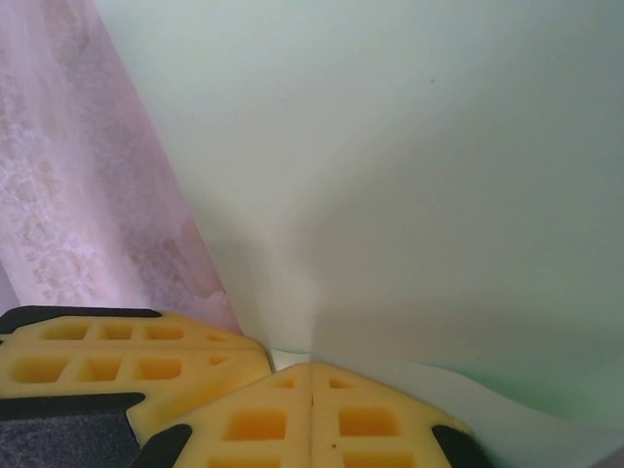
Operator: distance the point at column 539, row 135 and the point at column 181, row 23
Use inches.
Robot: 3.0 inches
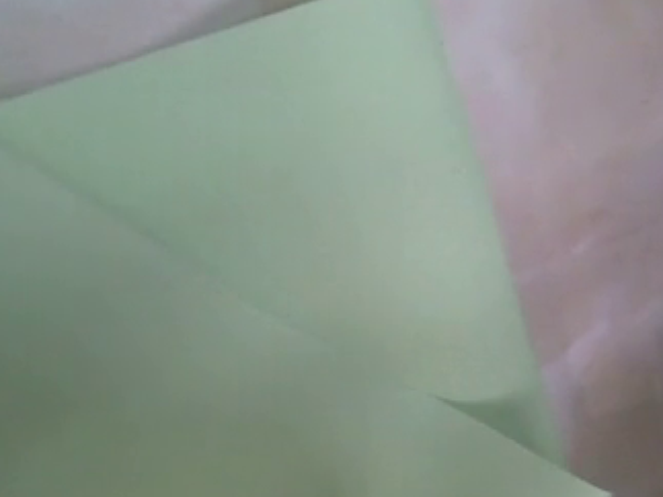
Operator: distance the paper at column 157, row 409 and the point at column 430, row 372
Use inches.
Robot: 1.3 inches
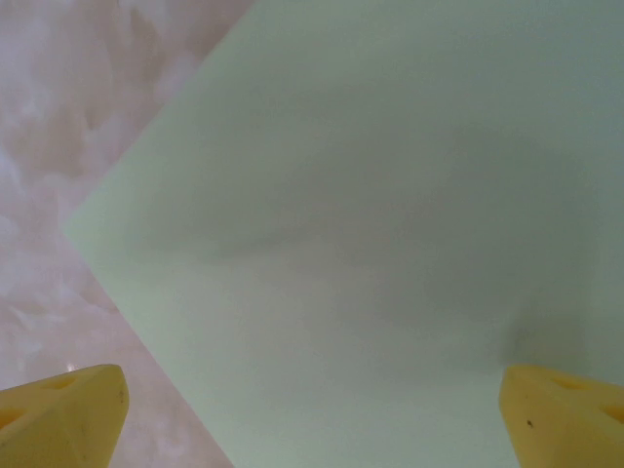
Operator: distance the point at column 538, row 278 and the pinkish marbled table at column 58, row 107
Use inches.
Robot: 6.2 inches
